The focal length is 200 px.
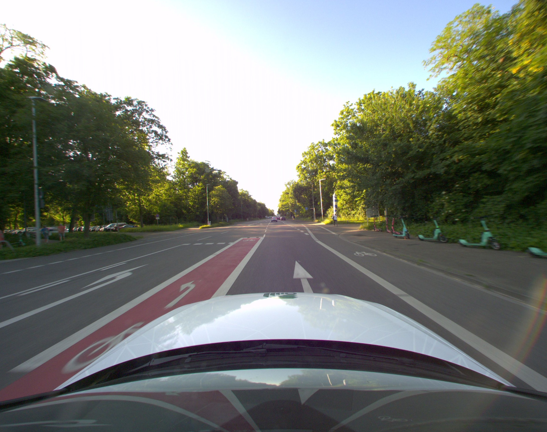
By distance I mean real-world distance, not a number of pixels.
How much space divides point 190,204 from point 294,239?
51.8 metres

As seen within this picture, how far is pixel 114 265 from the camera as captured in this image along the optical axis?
22.8 feet

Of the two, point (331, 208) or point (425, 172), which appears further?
point (331, 208)

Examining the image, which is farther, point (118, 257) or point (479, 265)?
point (118, 257)

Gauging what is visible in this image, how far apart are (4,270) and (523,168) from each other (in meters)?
18.8

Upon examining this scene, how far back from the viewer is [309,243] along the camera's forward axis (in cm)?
1112

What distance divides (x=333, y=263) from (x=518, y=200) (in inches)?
363

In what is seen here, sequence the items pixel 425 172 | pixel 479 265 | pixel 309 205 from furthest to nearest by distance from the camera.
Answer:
1. pixel 309 205
2. pixel 425 172
3. pixel 479 265

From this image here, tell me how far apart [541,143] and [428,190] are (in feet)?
22.6

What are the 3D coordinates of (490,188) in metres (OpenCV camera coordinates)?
(9.94, -1.21, 9.52)

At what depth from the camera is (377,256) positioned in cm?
730

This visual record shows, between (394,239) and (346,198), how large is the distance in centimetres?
2470

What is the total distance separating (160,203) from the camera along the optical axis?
4951 centimetres

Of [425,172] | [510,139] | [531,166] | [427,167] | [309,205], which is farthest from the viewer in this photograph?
[309,205]

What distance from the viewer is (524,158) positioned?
264 inches

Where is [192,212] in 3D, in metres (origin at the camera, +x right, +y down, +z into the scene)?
(-22.94, -0.52, 55.38)

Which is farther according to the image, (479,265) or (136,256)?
(136,256)

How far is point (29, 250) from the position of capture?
34.9 feet

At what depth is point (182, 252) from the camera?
922 centimetres

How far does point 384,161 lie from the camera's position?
1245 cm

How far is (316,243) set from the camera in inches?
437

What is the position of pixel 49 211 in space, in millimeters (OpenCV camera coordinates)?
(-27911, -452, 25035)

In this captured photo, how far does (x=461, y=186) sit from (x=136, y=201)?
4962 centimetres
